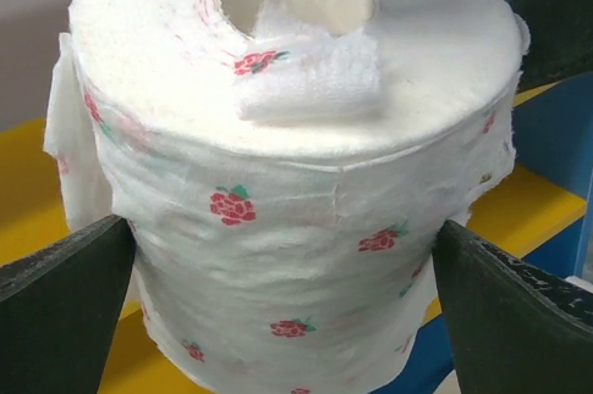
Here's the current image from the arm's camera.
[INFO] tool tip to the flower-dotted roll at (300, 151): 6cm
